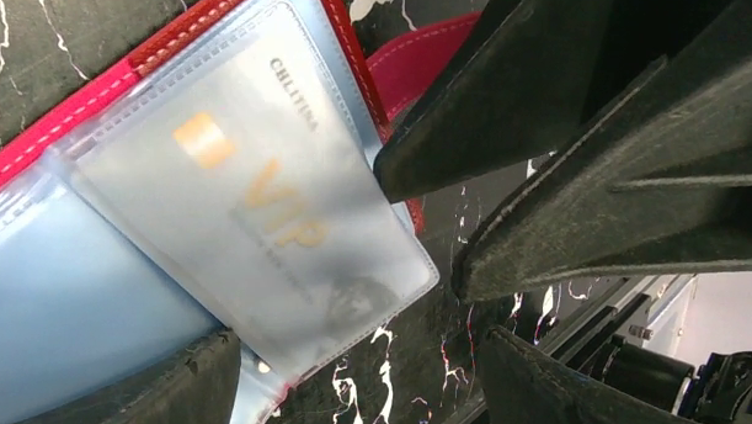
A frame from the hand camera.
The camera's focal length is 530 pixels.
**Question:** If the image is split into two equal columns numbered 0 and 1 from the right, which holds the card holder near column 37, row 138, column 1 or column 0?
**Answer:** Column 1.

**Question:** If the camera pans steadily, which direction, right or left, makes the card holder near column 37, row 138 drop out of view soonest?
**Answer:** Right.

